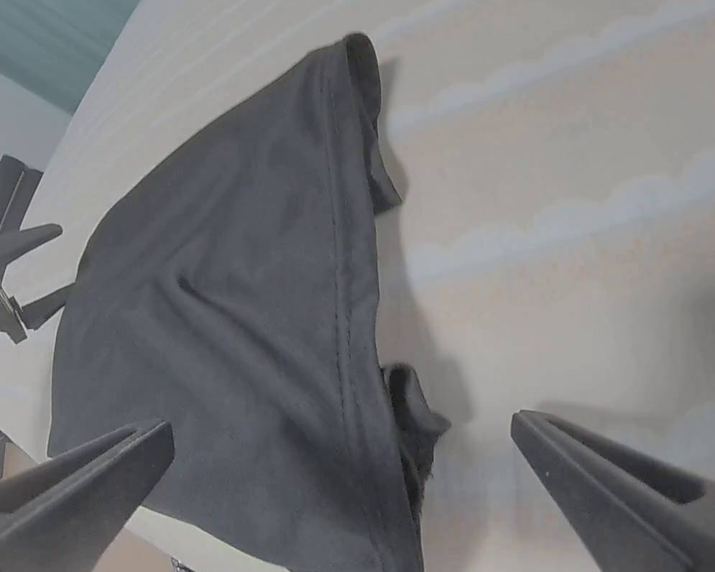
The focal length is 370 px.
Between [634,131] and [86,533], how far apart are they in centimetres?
19.1

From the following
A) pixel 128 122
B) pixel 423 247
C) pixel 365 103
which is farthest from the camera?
pixel 128 122

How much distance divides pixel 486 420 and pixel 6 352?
71.9 cm

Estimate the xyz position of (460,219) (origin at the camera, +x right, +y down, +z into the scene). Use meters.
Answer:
(0.039, -0.025, 0.139)

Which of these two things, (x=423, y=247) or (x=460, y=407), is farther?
(x=423, y=247)

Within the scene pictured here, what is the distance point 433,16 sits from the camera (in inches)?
6.96

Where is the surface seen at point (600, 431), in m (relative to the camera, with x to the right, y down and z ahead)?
(0.070, 0.043, 0.096)

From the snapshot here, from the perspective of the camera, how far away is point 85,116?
66.2 cm

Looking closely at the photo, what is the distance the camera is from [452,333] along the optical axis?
0.129m

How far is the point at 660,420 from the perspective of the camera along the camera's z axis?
3.43 inches

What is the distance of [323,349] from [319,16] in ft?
0.823

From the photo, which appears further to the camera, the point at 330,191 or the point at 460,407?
the point at 330,191

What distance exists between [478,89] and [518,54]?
2.6cm

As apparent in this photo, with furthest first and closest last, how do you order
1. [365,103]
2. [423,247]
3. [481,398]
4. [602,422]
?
[365,103]
[423,247]
[481,398]
[602,422]

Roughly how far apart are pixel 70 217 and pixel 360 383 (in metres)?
0.537

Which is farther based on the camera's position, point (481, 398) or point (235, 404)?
point (235, 404)

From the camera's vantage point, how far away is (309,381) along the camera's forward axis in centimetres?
13.5

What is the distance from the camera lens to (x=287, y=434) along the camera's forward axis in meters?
0.130

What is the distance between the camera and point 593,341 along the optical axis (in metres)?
0.104

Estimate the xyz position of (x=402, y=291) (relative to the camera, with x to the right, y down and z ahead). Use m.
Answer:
(0.017, 0.002, 0.143)

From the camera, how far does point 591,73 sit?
0.400 ft

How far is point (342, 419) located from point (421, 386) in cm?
2.9

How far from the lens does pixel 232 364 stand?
153 mm
